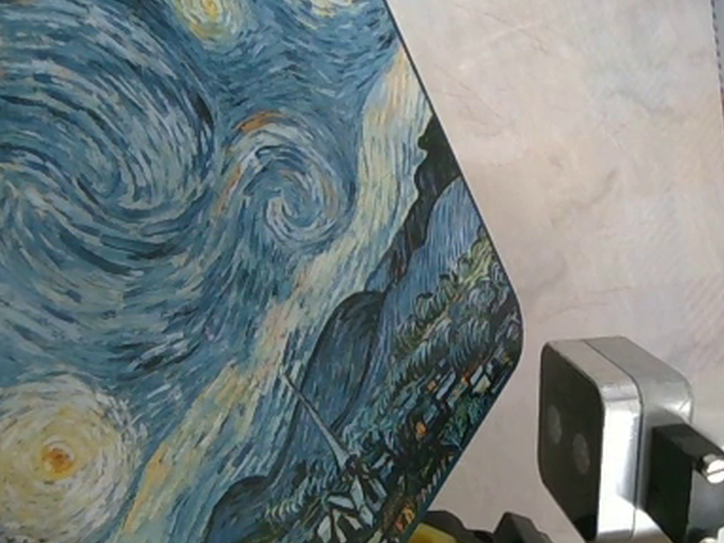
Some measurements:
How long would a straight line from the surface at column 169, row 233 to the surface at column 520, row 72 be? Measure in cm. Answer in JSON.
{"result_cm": 28.6}
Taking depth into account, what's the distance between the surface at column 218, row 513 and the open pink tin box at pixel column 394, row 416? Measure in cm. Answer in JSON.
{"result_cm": null}
